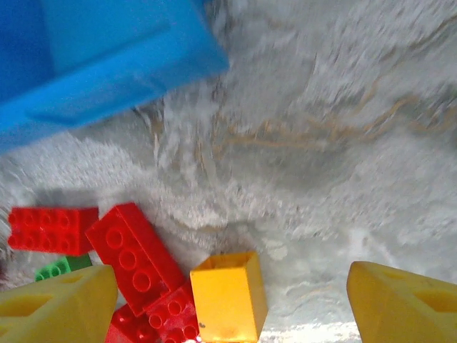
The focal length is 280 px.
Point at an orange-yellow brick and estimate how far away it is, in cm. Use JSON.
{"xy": [227, 294], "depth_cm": 14.5}
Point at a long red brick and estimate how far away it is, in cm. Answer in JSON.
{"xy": [135, 257], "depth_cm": 17.5}
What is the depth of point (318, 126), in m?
0.161
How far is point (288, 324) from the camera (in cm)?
16.5
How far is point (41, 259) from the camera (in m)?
0.221
